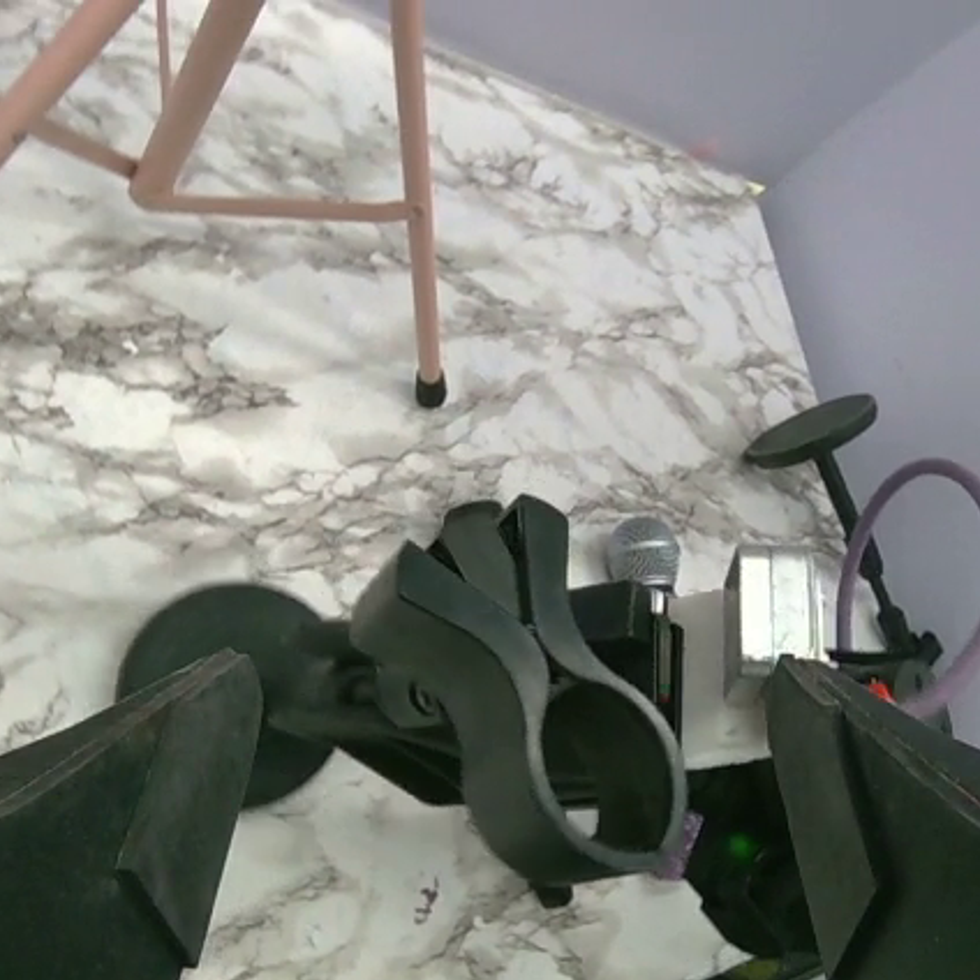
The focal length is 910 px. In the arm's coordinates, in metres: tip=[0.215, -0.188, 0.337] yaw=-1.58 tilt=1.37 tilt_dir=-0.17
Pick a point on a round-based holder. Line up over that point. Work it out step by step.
Round-based holder: at (260, 622)
Where the gripper would land: (76, 871)
Offset right in the picture ≈ 0.057 m
Offset up in the picture ≈ 0.121 m
Picture right, in the arm's axes = (cos(yaw), sin(yaw)) = (cos(-1.58), sin(-1.58)) = (-0.009, -1.000)
Picture up, in the arm's axes = (-sin(yaw), cos(yaw)) = (1.000, -0.009)
Move = offset right × picture right + offset up × picture up = 0.057 × (-0.009, -1.000) + 0.121 × (1.000, -0.009) = (0.120, -0.058) m
Goal = tip + move = (0.215, -0.188) + (0.120, -0.058) = (0.335, -0.246) m
Distance to move = √(0.120² + (-0.058)²) = 0.133 m
Already lined up (within 0.02 m)? 0.133 ≥ 0.02, so no
